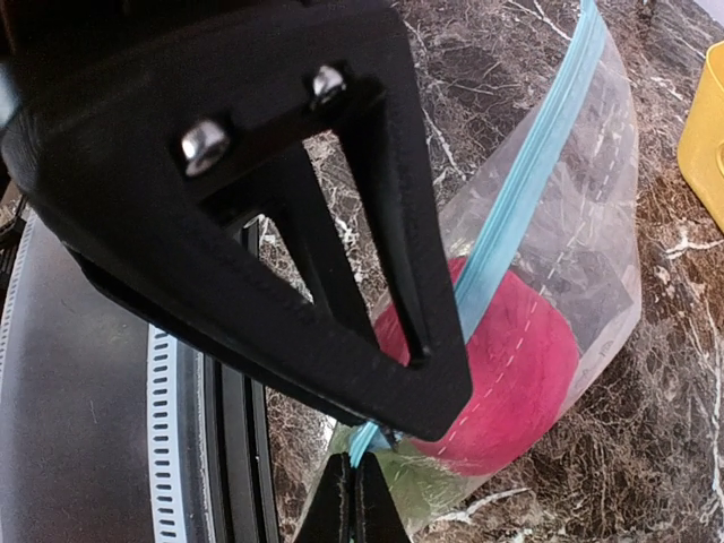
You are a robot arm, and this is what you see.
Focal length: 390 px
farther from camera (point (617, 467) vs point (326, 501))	point (617, 467)
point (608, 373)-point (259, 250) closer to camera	point (608, 373)
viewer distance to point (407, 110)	6.3 centimetres
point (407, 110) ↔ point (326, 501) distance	7.6 centimetres
